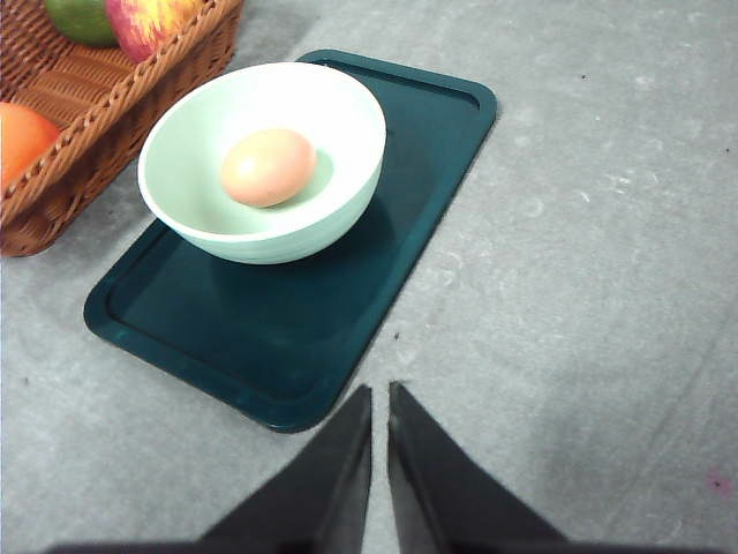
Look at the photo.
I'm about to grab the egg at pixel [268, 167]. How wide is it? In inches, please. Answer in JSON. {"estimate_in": 2.3}
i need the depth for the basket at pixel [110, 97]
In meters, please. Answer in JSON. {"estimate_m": 0.305}
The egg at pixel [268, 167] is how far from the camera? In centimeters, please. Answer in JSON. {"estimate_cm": 29.4}
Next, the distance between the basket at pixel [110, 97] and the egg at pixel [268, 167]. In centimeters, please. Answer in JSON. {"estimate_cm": 10.3}
